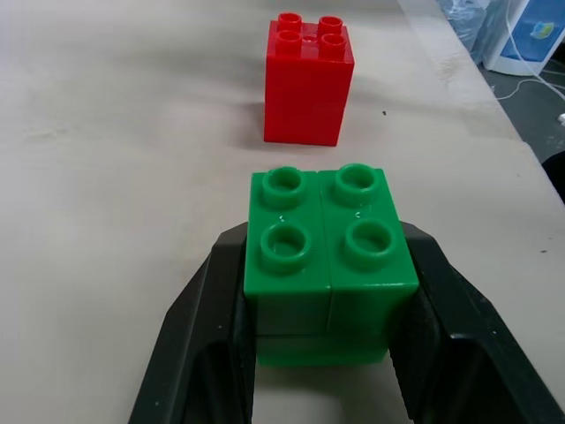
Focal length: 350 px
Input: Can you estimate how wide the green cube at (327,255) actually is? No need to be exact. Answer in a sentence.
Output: Measured across, the green cube at (327,255) comes to 33 mm.
